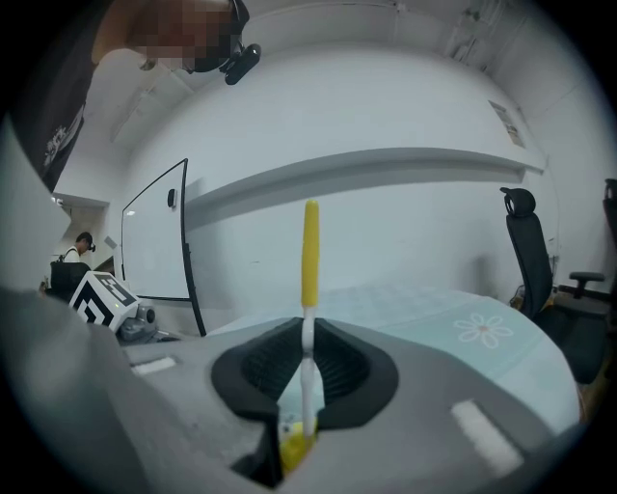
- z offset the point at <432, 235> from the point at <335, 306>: 17 cm.
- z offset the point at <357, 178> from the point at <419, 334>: 57 cm.
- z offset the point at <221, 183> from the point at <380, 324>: 44 cm.
